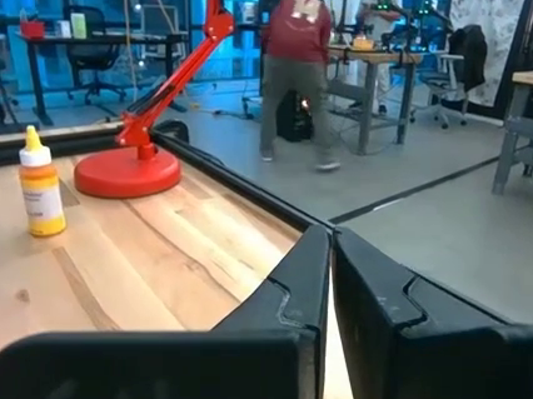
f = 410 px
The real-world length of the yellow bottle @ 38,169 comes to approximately 0.120m.
